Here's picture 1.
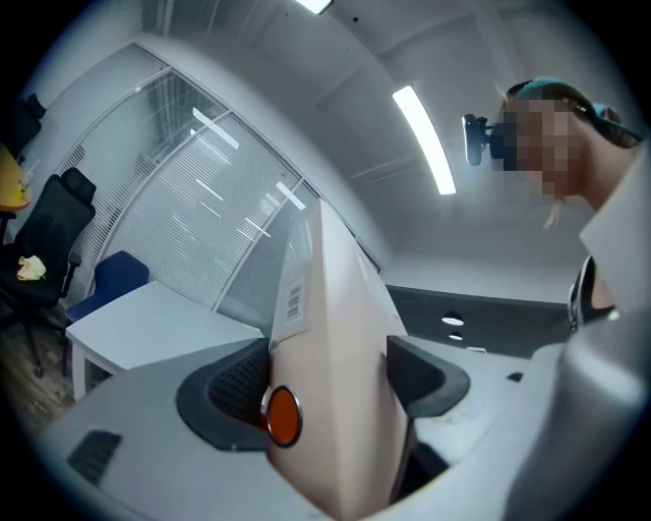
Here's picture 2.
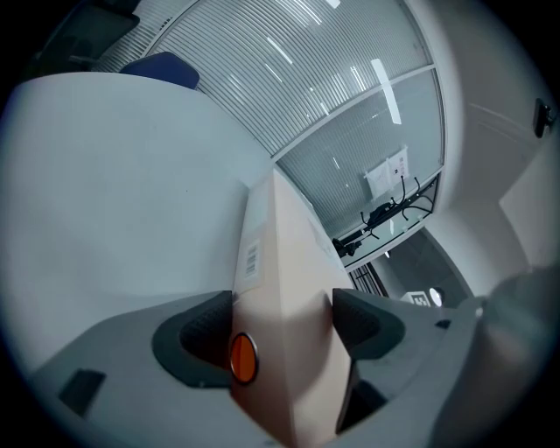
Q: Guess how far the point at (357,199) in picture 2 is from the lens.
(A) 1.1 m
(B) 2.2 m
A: A
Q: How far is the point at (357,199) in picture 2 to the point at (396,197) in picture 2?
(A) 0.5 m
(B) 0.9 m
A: A
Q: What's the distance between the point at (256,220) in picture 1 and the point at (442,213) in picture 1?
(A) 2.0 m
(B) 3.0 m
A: B
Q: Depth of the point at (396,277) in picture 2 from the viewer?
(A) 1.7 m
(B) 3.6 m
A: B
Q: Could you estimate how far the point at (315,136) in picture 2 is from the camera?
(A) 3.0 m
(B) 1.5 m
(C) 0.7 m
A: C
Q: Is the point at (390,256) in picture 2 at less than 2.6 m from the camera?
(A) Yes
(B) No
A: B
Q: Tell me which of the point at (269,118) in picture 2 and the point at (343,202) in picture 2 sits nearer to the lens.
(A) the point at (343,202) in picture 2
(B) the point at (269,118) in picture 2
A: B
